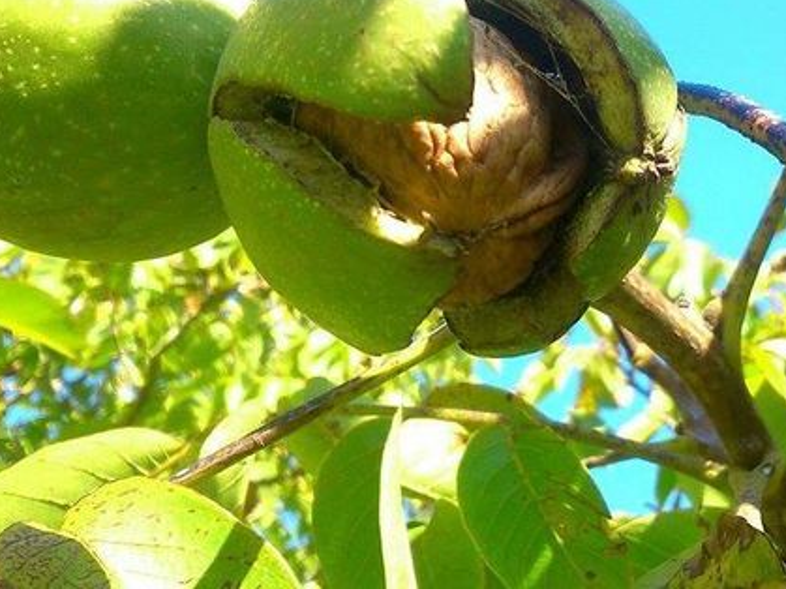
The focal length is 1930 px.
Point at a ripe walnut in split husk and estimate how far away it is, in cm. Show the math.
Location: (439, 137)
Endpoints: (218, 74), (665, 197)
Size in pixels = √((665 − 218)² + (197 − 74)²) = 464 px
Physical size ≈ 5.1 cm
Depth = focal length × physical size / size in pixels = 1930 × 5.1 / 464 = 21.2 cm
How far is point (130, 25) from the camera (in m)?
0.231
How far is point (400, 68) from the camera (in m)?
0.200
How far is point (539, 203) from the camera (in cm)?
21.3
